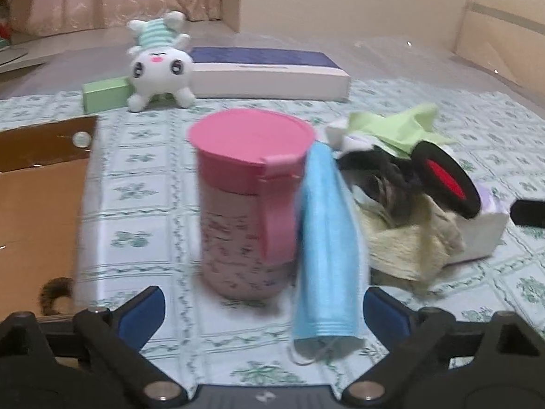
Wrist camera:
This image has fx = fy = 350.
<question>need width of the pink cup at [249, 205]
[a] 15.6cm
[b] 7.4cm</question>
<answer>[b] 7.4cm</answer>
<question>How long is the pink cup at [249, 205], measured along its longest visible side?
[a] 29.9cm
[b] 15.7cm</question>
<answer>[b] 15.7cm</answer>
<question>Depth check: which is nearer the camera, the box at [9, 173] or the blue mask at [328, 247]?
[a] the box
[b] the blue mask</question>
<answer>[b] the blue mask</answer>
